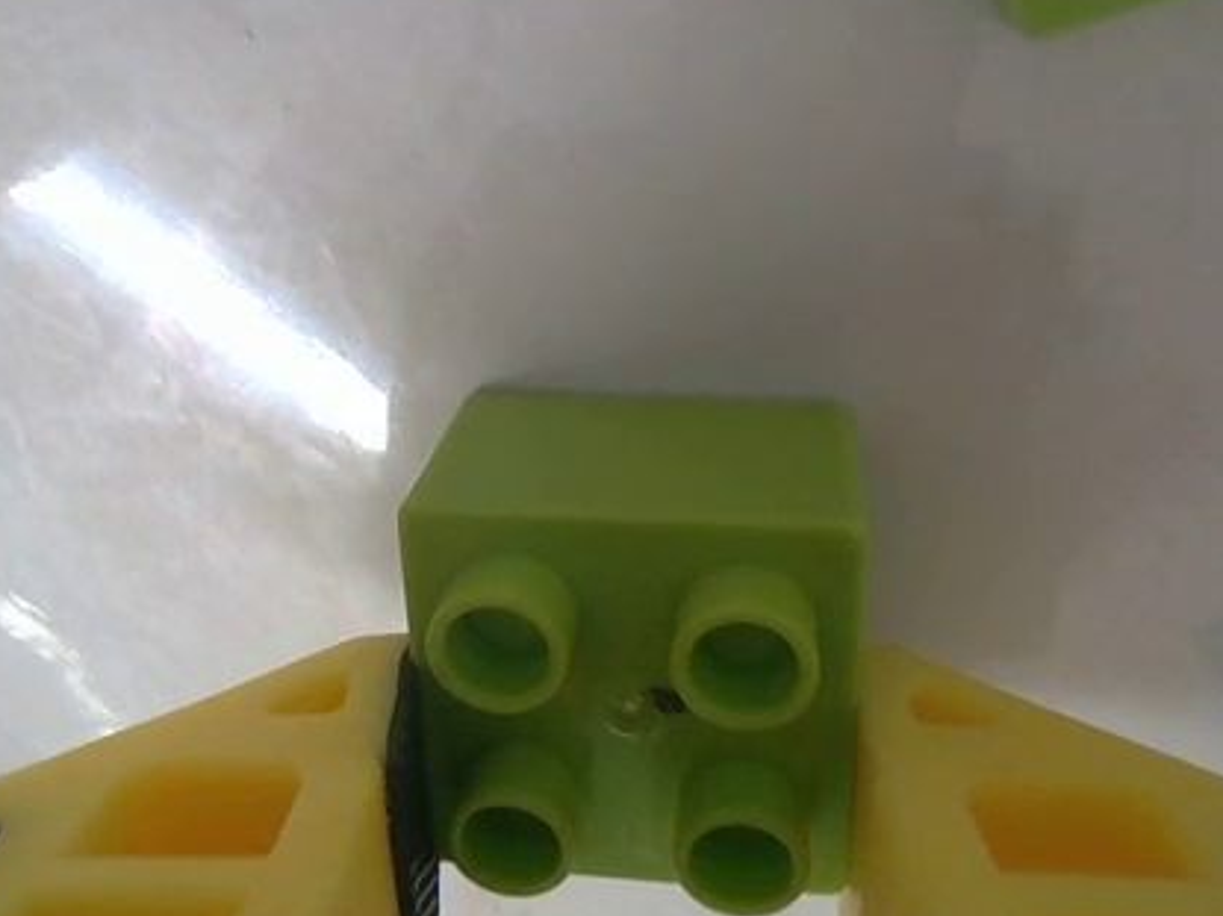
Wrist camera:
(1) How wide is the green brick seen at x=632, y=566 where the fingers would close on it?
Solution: 29 mm
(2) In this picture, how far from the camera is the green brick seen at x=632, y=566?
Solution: 76 mm
